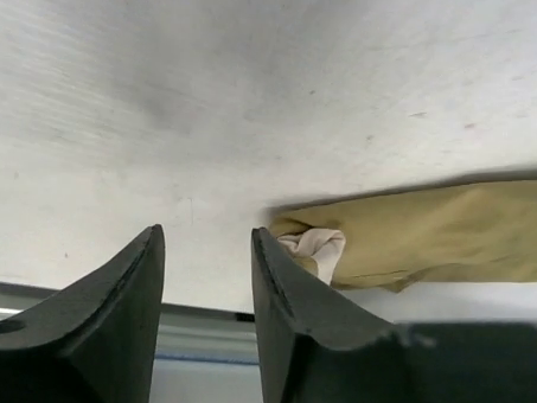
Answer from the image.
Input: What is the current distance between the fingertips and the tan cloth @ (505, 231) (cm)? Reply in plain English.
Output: 16.7 cm, roughly.
